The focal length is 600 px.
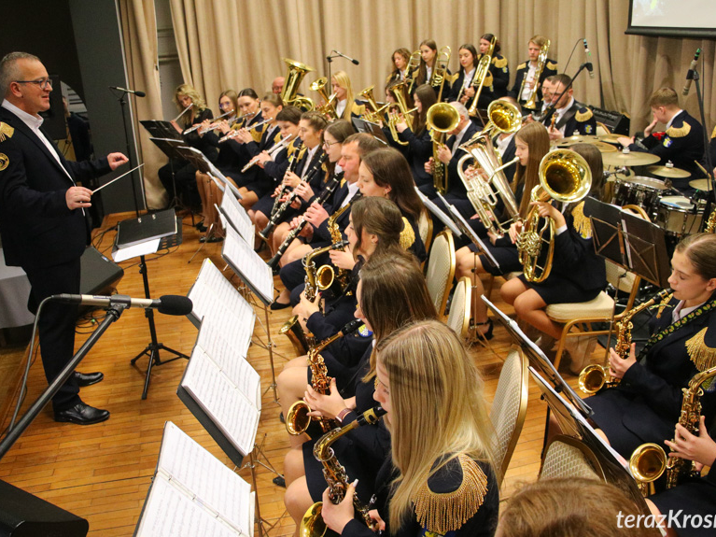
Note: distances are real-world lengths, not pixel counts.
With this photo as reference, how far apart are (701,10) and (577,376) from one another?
4.47 meters

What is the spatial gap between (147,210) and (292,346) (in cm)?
431

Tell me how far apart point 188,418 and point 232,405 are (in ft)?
4.83

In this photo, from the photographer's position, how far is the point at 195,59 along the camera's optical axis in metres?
8.18

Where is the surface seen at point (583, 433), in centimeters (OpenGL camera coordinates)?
(61, -45, -160)

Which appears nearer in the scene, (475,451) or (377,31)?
(475,451)

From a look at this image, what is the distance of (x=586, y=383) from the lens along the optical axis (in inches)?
107

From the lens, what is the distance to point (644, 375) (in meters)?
2.36

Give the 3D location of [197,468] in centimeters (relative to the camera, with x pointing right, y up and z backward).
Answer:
(-47, -58, -175)

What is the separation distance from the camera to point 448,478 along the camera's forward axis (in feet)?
4.93

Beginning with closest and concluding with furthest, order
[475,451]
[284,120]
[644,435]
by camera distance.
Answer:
[475,451], [644,435], [284,120]

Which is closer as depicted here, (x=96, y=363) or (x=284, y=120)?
(x=96, y=363)

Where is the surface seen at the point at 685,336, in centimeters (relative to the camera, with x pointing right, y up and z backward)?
(129, -27, -233)

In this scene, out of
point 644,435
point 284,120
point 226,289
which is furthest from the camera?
point 284,120

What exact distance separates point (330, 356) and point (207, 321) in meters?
0.72

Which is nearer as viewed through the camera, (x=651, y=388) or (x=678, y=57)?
(x=651, y=388)

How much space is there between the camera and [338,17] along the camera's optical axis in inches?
344

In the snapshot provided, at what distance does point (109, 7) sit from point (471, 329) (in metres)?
5.45

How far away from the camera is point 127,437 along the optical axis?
3.36m

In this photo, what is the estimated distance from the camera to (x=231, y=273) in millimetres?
5421

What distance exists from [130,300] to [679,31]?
6.50 m

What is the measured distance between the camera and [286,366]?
127 inches

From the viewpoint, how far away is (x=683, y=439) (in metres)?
2.00
